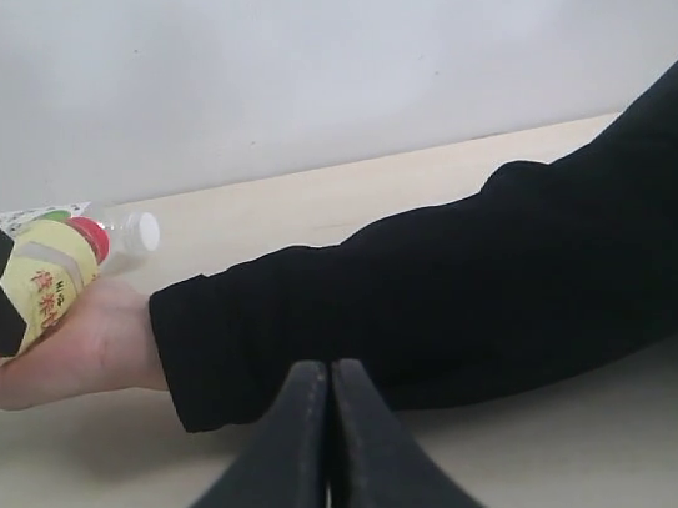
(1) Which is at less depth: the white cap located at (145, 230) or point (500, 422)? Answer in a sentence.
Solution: Weighing the white cap located at (145, 230) against point (500, 422) for camera distance, the nearer is point (500, 422).
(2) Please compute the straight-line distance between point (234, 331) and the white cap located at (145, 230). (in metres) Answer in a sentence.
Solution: A string stretched from point (234, 331) to the white cap located at (145, 230) would measure 0.283 metres.
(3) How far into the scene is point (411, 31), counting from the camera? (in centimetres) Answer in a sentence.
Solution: The camera sees point (411, 31) at a depth of 63.4 centimetres.
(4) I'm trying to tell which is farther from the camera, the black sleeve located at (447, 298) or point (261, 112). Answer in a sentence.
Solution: Between the black sleeve located at (447, 298) and point (261, 112), the object deeper in the scene is point (261, 112).
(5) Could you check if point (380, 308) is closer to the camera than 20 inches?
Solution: Yes.
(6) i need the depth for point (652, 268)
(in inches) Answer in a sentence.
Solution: The distance between the lens and point (652, 268) is 11.0 inches.
